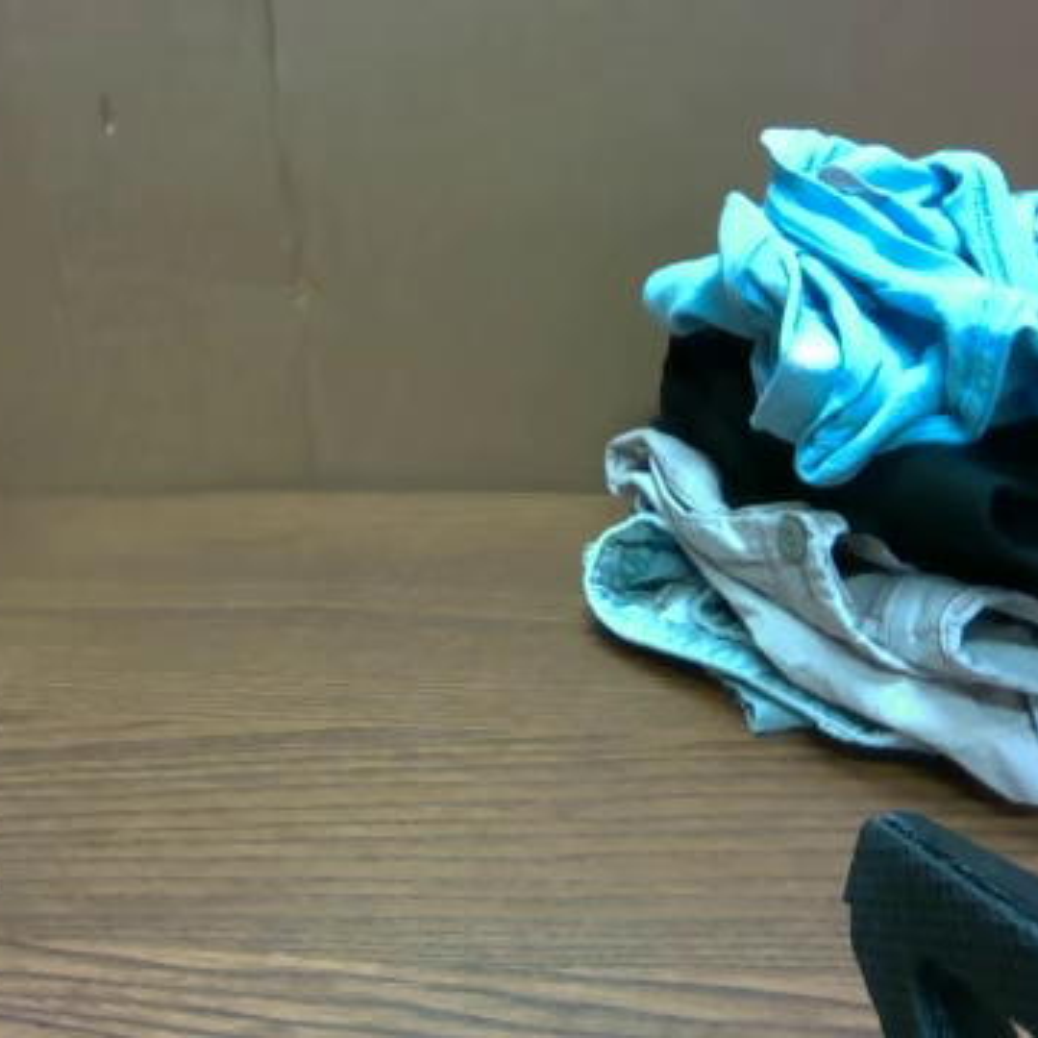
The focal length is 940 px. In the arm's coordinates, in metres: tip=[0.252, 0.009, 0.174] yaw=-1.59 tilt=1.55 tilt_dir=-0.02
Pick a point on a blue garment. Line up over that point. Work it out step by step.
Blue garment: pixel (947, 307)
Where the gripper would land: below the image
Error right in the image ≈ 0.181 m
Error up in the image ≈ 0.247 m
Image right, in the arm's axes = (cos(yaw), sin(yaw)) = (cos(-1.59), sin(-1.59)) = (-0.019, -1.000)
Image up, in the arm's axes = (-sin(yaw), cos(yaw)) = (1.000, -0.019)
Move = error right × image right + error up × image up = 0.181 × (-0.019, -1.000) + 0.247 × (1.000, -0.019) = (0.244, -0.186) m
Target = tip + move = (0.252, 0.009) + (0.244, -0.186) = (0.496, -0.177) m
Length of the move = √(0.244² + (-0.186)²) = 0.307 m
Lined up before the move (within 0.02 m)? 0.307 ≥ 0.02, so no
